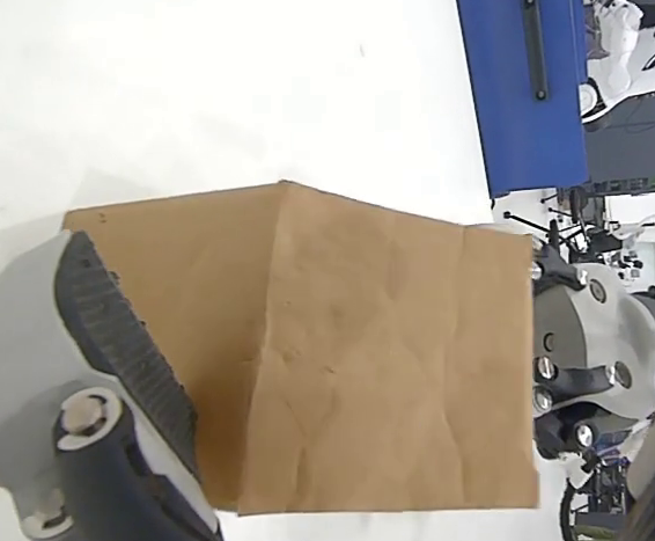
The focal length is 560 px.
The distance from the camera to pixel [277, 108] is 29 centimeters.
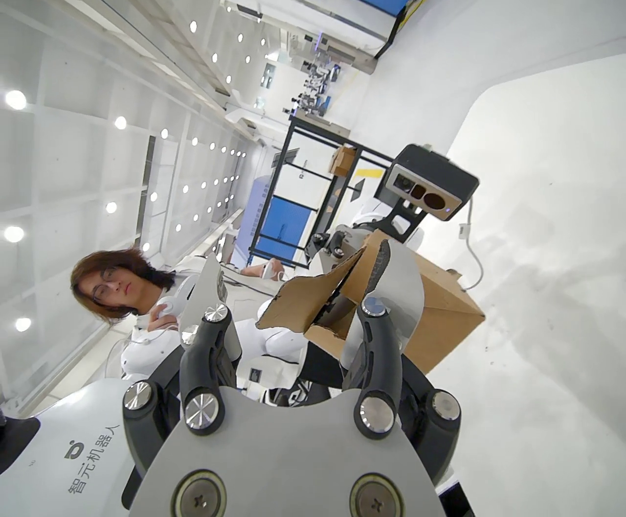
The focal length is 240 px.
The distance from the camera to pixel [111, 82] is 286 centimeters.
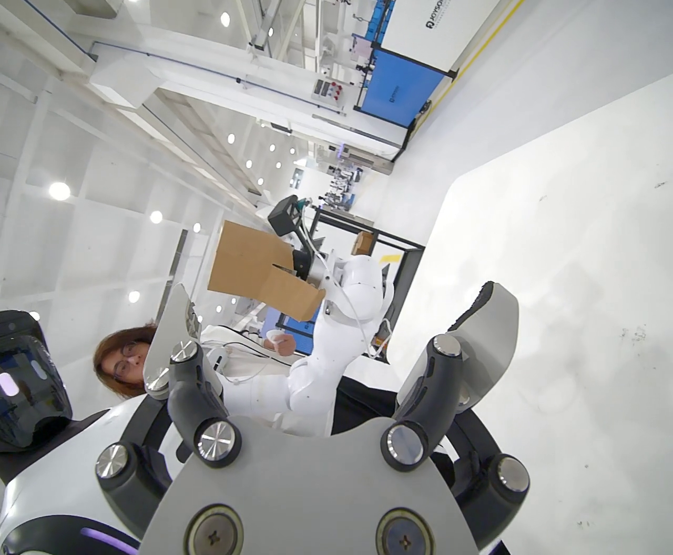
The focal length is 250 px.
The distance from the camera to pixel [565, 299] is 31 centimeters.
